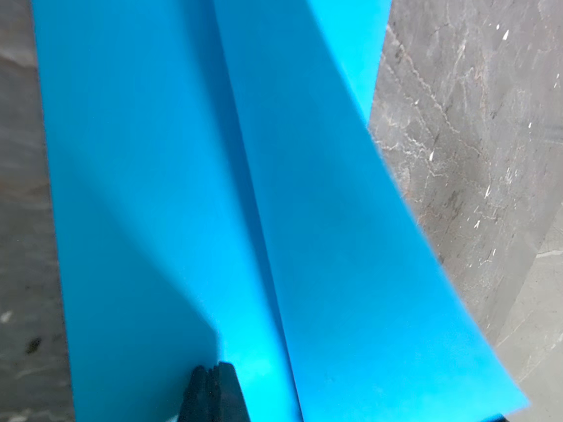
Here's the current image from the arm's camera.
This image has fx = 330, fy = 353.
What's the distance between pixel (97, 264) and pixel (538, 139) in centimetres?
40.0 centimeters
How distant is pixel (538, 331) from pixel (207, 413) in centimetres?
80.8 centimeters
What's nearer the camera in this picture, pixel (538, 331) or pixel (122, 242)?
pixel (122, 242)
How far is it from pixel (122, 242) over to pixel (404, 7) in centimetres?
11.0 centimeters
What's the distance from my viewpoint to pixel (538, 139) in centimetres?
35.4 centimeters
